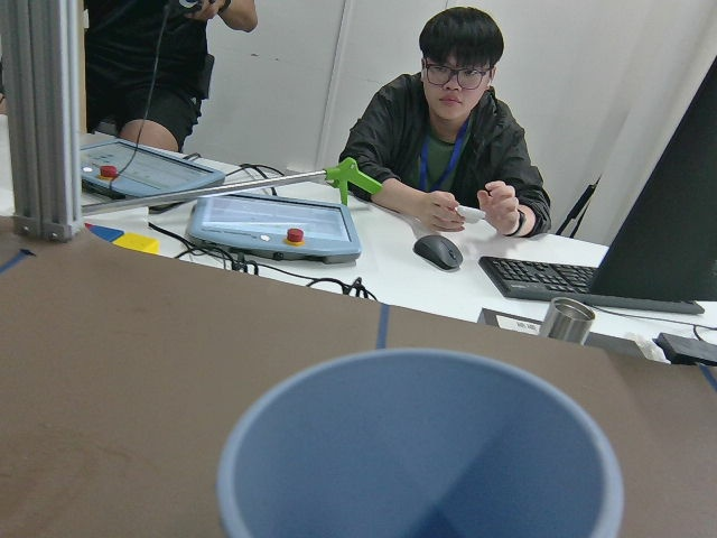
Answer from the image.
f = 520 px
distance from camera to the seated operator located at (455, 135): 1.34 m
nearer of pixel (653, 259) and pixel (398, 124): pixel (653, 259)
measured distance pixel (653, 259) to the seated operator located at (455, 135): 0.76 m
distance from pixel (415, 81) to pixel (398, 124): 0.12 m
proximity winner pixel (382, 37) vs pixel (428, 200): pixel (428, 200)
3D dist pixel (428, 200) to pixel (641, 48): 1.72 m
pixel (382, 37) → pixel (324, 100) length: 0.37 m
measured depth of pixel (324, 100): 2.38 m
